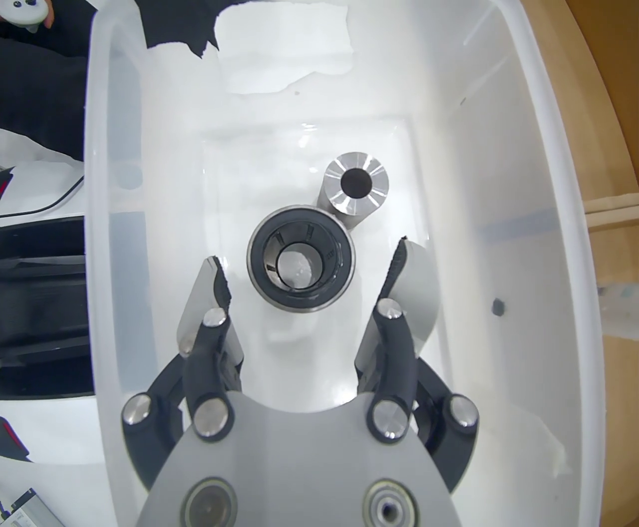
The true width of the bearing at (262, 270) is 50 mm.
Of the bearing at (262, 270) and the metal sleeve at (349, 201), the one in front from the camera's view is the bearing.
The z-distance from the camera to the bin at (474, 175) is 139 mm.
